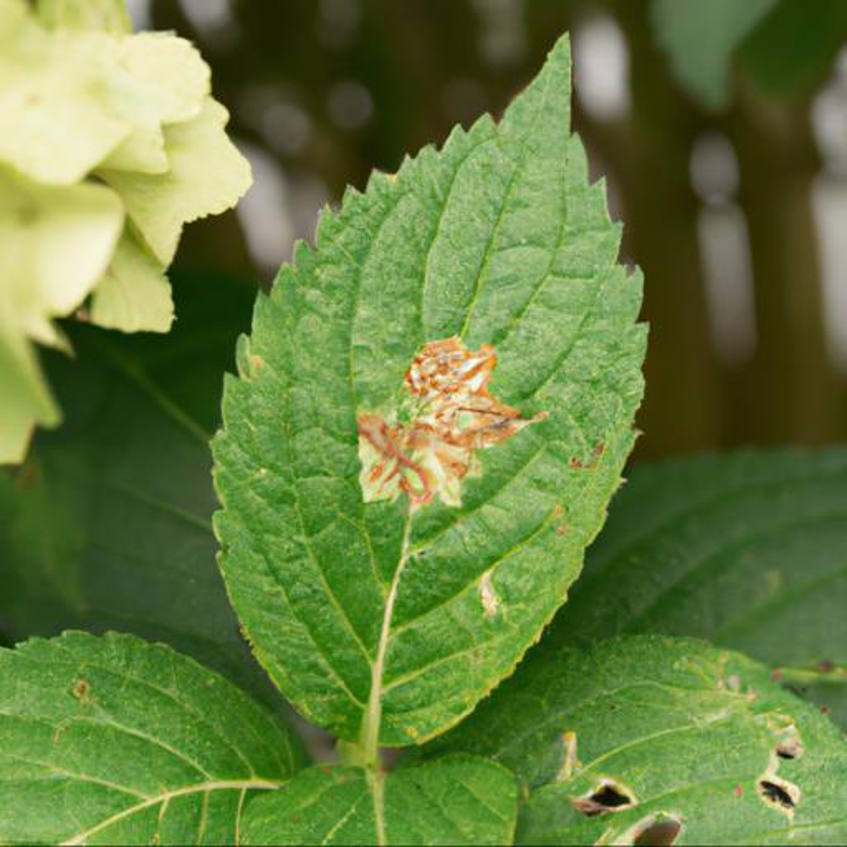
depth at the green leaf @ <358, 353> ... 10.2 in
width of the green leaf @ <358, 353> in scene ... 2.1 in
bigger object the green leaf @ <358, 353> | the diseased leaf tissue @ <435, 427> ... The green leaf
